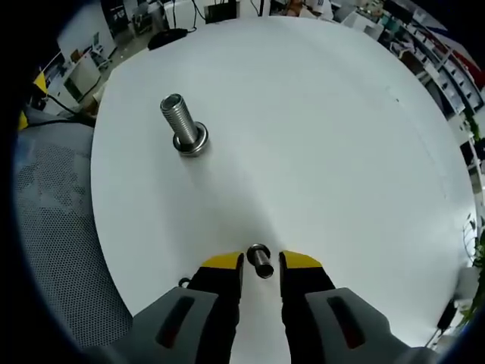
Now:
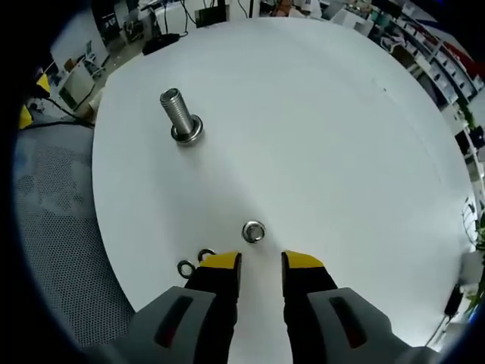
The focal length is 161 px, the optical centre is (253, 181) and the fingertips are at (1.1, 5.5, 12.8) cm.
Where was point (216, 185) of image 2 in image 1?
[222, 199]
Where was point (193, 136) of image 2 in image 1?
[198, 147]
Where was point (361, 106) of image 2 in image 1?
[371, 114]
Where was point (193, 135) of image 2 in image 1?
[198, 145]
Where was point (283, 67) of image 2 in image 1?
[294, 70]
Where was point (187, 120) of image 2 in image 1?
[191, 130]
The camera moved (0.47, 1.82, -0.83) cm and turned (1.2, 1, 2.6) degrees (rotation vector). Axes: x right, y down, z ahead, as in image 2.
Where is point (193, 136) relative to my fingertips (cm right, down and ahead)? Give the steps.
Match in image 1: (198, 147)
Lens distortion: too large to triangulate
Depth: about 15.1 cm
Right of the camera: about -6.1 cm
Down from the camera: about -4.6 cm
Offset = (right, down, depth) - fingertips = (-6.1, -4.6, 15.1) - (1.1, 5.5, 12.8) = (-7.2, -10.1, 2.3) cm
Is that point where the fingertips would close? no
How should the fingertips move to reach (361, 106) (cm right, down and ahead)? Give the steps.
Match in image 1: (371, 114)
Lens distortion: too large to triangulate
Depth: about 20.4 cm
Right of the camera: about 18.1 cm
Down from the camera: about -12.7 cm
Offset = (right, down, depth) - fingertips = (18.1, -12.7, 20.4) - (1.1, 5.5, 12.8) = (17.0, -18.2, 7.6) cm
Is that point where the fingertips would close? no
